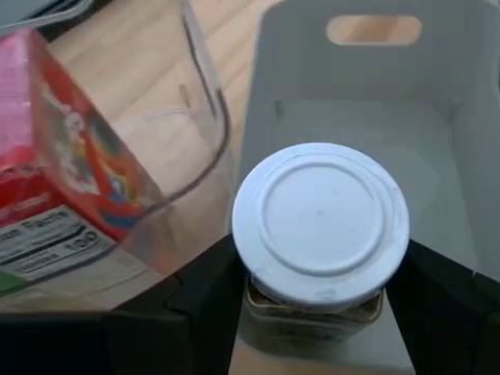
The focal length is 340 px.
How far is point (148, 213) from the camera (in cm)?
17.6
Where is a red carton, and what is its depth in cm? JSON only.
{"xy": [53, 189], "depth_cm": 10.1}
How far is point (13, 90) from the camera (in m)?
0.110
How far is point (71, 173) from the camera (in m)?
0.113
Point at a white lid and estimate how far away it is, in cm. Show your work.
Position in the image: (321, 211)
Edge pixels: (232, 225), (408, 225)
Span in pixels = 408 - 232 = 176 px
Physical span ≈ 4.4 cm
Depth = focal length * physical span / span in pixels = 340 * 4.4 / 176 = 8.5 cm
